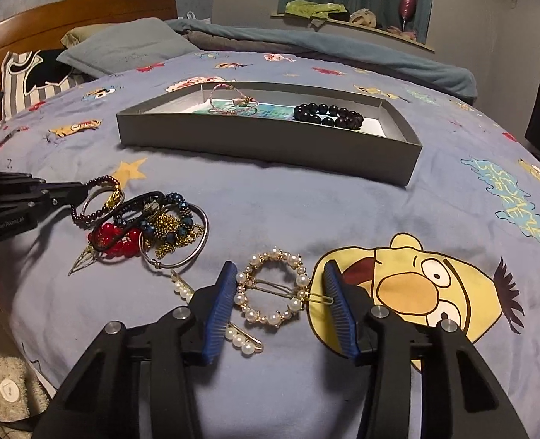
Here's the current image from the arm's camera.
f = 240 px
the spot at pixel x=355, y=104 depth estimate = 11.7 inches.
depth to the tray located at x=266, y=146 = 7.0 inches.
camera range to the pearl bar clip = 3.9 inches.
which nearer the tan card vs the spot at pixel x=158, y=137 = No tan card in this image.
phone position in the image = Not in frame.
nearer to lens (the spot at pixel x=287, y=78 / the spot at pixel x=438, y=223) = The spot at pixel x=438, y=223.
